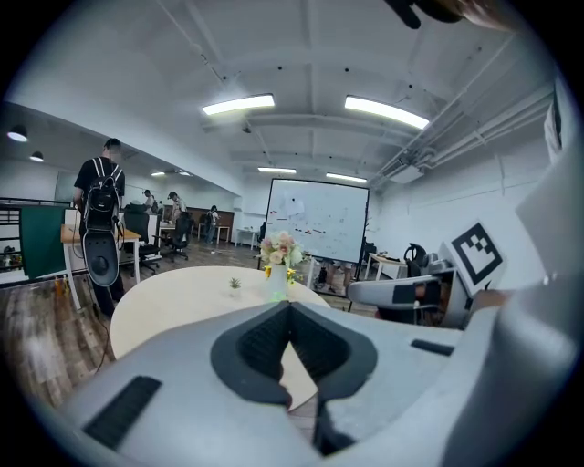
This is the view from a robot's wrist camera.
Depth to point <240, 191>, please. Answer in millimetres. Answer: 4981
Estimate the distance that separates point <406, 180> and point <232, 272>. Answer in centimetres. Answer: 424.6
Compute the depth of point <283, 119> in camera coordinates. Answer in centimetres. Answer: 241.1
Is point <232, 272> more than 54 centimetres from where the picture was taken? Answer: Yes.
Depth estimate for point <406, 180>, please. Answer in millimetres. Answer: 2818
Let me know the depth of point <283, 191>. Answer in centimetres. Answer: 161.7
